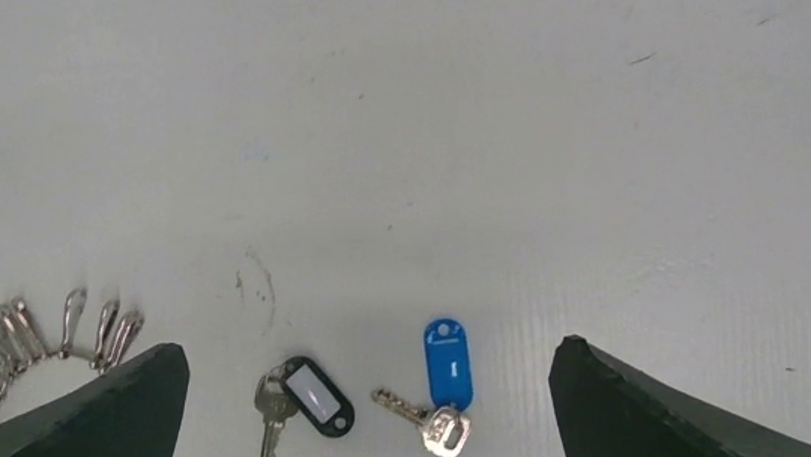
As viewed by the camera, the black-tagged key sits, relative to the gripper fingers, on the left.
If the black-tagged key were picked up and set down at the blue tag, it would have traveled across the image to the right.
